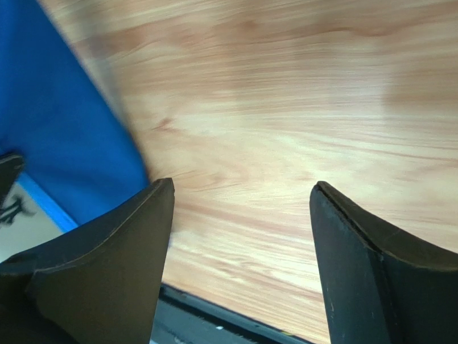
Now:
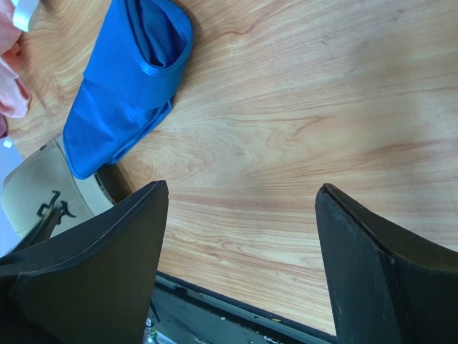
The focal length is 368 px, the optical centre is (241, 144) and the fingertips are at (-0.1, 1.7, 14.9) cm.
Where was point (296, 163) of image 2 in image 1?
[404, 205]
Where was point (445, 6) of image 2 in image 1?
out of view
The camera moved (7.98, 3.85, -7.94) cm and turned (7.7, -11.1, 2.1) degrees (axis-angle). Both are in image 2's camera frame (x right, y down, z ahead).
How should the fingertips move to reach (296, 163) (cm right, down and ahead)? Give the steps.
Same point in image 1: (404, 205)
Lens distortion: small
With the camera's turn undone = (404, 205) rotated by (-7.7, 11.1, -2.1) degrees = (510, 260)
Shift in x = 510 - 296 = 214 px
Pixels from centre = 510 - 241 = 269 px
Depth = (focal length × move right - pixels from centre × move ahead) / shift = (368 × 7.98 - 269 × (-7.94)) / 214 = (2936.64 - (-2135.86)) / 214 = 5072.5 / 214 = 23.7 cm
Right of the camera = (x - centre x) × depth / focal length = (296 - 241) × 23.7 / 368 = 3.5 cm
Down from the camera = (y - centre y) × depth / focal length = (163 - 144) × 23.7 / 368 = 1.2 cm
Offset = (right, down, depth) - fingertips = (3.5, 1.2, 23.7) - (-0.1, 1.7, 14.9) = (3.6, -0.5, 8.8) cm
If I closed now, would that point be between the fingertips? no
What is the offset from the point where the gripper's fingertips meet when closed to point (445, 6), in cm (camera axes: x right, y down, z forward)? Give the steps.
Same point in image 1: out of view, so can't triangulate
Estimated depth ≈ 14.5 cm
Right of the camera = (x - centre x) × depth / focal length = (445 - 241) × 14.5 / 368 = 8.0 cm
Down from the camera = (y - centre y) × depth / focal length = (6 - 144) × 14.5 / 368 = -5.4 cm
Offset = (right, down, depth) - fingertips = (8.0, -5.4, 14.5) - (-0.1, 1.7, 14.9) = (8.1, -7.1, -0.4) cm
If I closed now, would that point be between the fingertips? no
